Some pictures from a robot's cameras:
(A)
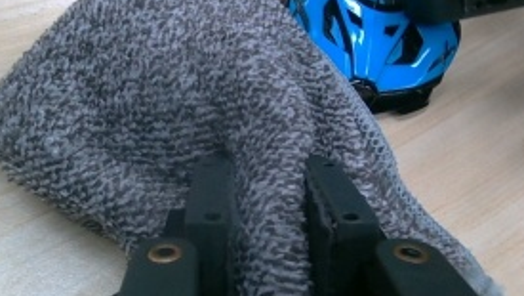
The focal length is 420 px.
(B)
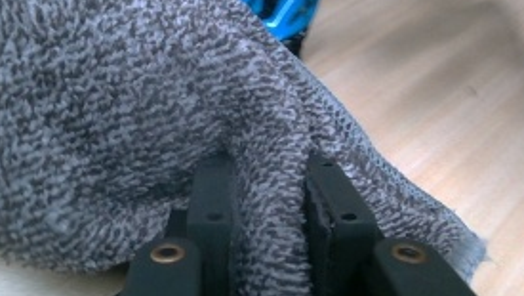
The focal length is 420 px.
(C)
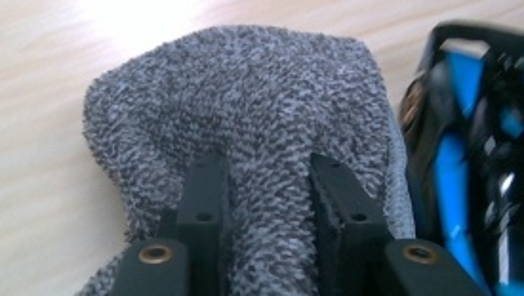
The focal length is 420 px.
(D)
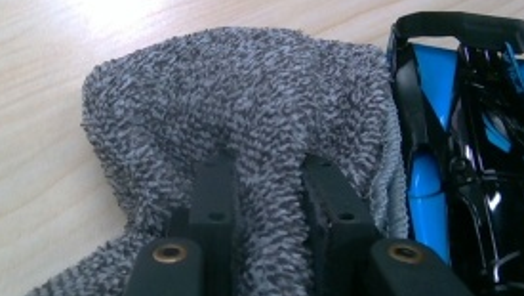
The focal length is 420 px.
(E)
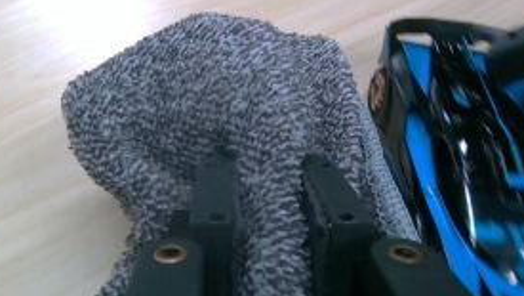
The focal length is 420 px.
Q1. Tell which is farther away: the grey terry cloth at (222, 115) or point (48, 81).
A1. Point (48, 81)

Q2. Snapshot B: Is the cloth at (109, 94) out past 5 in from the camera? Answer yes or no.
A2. No

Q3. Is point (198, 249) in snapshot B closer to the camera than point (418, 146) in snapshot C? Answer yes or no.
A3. Yes

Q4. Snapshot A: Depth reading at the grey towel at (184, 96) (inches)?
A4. 3.5 in

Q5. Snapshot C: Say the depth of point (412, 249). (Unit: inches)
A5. 2.7 in

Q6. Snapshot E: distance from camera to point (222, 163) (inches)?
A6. 3.4 in

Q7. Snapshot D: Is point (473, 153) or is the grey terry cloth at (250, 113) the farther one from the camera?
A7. Point (473, 153)

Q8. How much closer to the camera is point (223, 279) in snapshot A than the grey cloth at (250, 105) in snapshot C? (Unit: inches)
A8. 0.9 in

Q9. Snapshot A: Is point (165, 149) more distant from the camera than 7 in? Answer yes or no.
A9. No

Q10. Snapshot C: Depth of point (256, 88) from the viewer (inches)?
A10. 3.8 in

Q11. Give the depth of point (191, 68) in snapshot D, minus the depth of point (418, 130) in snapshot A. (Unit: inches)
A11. -2.7 in

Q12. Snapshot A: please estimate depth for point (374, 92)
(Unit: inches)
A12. 5.7 in

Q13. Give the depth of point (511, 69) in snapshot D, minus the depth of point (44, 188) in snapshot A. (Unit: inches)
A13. 1.9 in

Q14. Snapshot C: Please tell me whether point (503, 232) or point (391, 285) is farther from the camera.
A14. Point (503, 232)

